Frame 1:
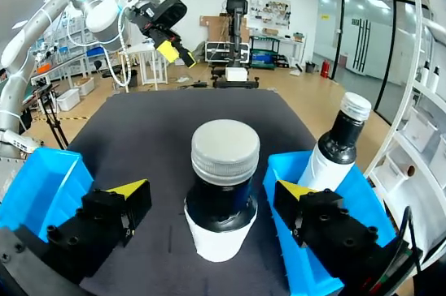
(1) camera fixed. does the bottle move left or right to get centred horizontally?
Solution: left
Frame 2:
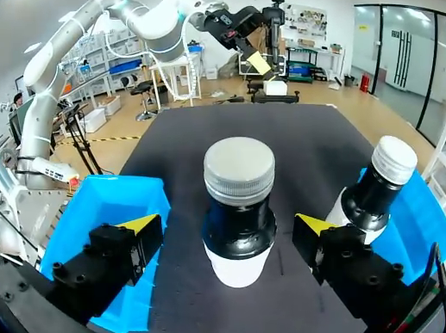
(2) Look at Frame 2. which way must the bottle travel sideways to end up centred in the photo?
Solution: left
